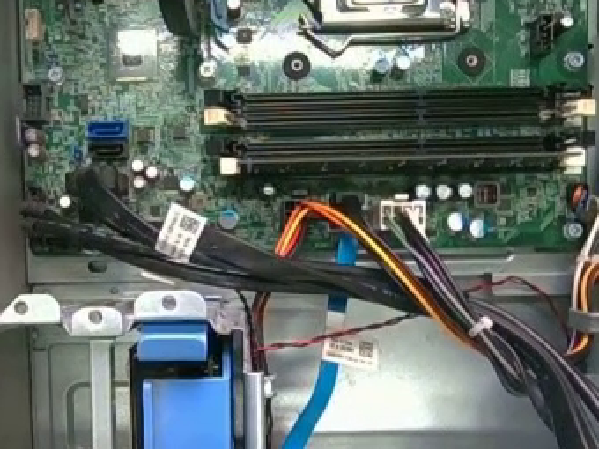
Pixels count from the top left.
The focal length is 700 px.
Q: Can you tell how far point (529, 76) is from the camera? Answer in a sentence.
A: It's roughly 325 mm from the lens.
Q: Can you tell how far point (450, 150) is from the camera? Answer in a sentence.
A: It's roughly 310 mm from the lens.
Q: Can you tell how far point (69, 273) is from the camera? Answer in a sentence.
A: It's roughly 309 mm from the lens.
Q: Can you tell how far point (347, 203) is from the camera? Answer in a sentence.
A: It's roughly 284 mm from the lens.
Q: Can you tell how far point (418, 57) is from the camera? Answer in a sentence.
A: It's roughly 320 mm from the lens.
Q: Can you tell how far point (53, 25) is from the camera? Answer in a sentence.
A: It's roughly 307 mm from the lens.
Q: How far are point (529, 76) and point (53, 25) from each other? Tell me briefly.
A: 209 mm or so.
